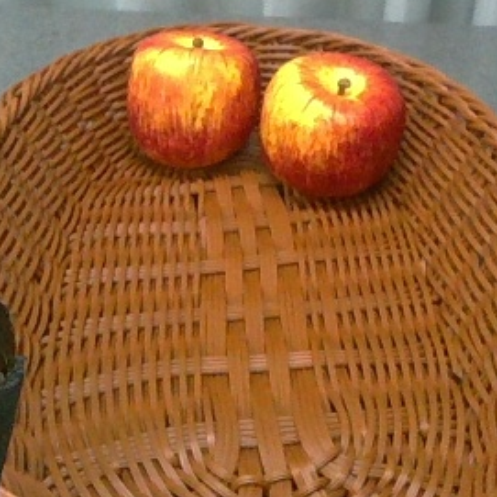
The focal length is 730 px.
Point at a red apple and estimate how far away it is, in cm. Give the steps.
Pixel: (334, 107)
Endpoints: (261, 125), (404, 125)
Apparent size = 404 - 261 = 143 px
Actual size ≈ 6.8 cm
Depth = focal length · actual size / apparent size = 730 · 6.8 / 143 = 34.7 cm
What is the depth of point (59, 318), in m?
0.294
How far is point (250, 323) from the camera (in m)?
0.298
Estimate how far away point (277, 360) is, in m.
0.281
